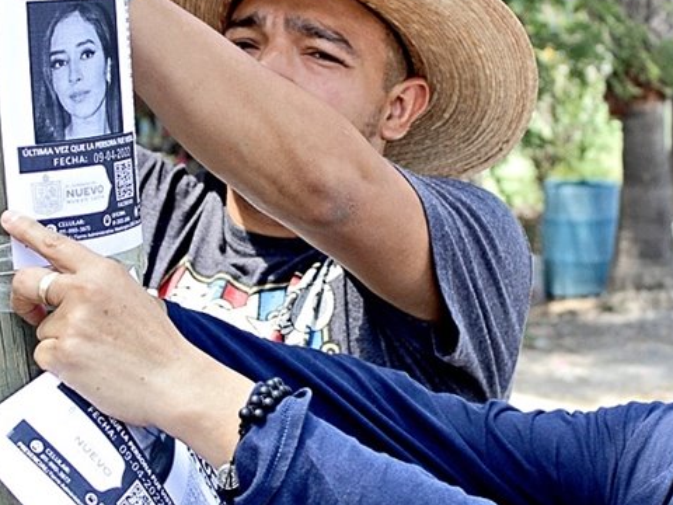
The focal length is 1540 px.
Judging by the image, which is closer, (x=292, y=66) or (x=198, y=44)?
(x=198, y=44)

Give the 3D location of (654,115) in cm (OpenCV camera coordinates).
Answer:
(267, -115, 1286)

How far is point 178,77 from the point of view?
176cm

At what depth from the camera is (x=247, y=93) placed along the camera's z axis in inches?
71.3

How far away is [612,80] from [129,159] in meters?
9.61

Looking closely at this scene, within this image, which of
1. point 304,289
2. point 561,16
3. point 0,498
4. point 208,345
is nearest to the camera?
point 0,498

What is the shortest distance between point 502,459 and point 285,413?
2.05ft

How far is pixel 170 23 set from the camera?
174 centimetres

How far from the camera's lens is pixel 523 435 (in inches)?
81.2

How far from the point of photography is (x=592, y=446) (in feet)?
6.80

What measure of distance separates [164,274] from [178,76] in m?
0.75

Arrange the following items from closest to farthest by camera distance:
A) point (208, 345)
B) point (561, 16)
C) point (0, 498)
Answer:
point (0, 498) < point (208, 345) < point (561, 16)

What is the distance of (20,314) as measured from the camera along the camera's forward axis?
1553 mm

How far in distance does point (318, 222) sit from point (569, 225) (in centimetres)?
1175

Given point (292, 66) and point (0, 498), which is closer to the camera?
point (0, 498)

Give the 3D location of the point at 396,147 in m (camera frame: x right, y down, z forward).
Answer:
(0.11, -0.18, 2.72)

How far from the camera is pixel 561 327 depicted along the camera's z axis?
12.5m

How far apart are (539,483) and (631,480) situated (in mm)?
123

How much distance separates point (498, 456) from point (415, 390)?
0.14m

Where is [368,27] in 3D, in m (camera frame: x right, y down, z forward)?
(0.05, -0.36, 2.46)

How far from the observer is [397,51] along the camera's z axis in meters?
2.54

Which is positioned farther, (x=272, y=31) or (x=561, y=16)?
(x=561, y=16)

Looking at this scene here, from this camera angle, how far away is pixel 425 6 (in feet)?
7.93
